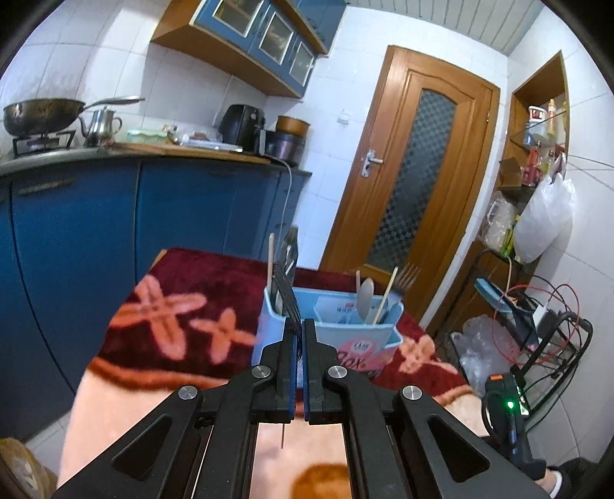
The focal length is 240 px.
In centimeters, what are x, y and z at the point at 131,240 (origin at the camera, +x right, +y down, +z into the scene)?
(-49.7, -6.6, 56.1)

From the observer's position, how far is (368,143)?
4.283ft

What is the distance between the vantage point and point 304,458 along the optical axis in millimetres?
179

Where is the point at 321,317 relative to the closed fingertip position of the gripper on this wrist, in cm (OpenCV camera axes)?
(2.6, 3.6, 16.9)

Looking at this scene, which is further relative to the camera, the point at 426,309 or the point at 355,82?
the point at 426,309

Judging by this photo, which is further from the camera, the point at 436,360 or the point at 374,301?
the point at 436,360

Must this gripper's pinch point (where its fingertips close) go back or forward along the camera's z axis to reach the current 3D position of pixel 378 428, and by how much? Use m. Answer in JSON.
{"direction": "back", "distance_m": 0.079}

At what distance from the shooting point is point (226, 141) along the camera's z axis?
1086 mm

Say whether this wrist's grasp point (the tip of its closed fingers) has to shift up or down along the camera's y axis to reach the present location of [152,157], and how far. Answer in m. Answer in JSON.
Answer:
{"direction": "up", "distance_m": 0.325}

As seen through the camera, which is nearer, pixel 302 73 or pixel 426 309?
pixel 302 73

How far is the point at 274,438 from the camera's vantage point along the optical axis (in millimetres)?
194

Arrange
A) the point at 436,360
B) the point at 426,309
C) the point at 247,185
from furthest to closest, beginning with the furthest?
the point at 426,309, the point at 247,185, the point at 436,360

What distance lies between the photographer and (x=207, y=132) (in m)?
1.183

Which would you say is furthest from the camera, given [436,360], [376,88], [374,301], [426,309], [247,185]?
[426,309]

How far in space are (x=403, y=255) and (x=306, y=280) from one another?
1167 mm

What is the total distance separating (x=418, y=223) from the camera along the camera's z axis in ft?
4.557

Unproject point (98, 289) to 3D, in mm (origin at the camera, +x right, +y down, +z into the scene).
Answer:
(-580, 75, 489)

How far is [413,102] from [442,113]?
205 mm

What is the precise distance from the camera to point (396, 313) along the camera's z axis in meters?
0.317

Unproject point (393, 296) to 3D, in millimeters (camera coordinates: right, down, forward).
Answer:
(130, 47, 317)

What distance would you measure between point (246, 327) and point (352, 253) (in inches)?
51.45

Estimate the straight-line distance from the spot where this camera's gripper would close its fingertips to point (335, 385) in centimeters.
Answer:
5.8

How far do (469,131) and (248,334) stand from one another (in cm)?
168.2

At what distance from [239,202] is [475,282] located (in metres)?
0.974

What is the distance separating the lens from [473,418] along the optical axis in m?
0.245

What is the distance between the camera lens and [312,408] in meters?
0.067

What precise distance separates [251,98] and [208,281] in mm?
1540
